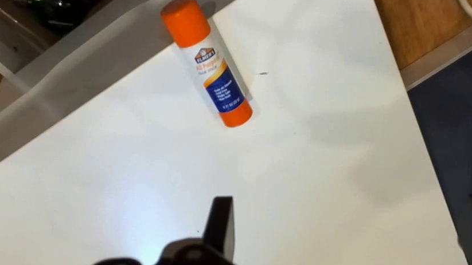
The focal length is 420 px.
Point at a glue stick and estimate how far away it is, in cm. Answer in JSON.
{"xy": [184, 19], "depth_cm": 28.9}
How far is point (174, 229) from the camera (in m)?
0.44
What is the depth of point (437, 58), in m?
1.32
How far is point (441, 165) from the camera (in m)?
1.09
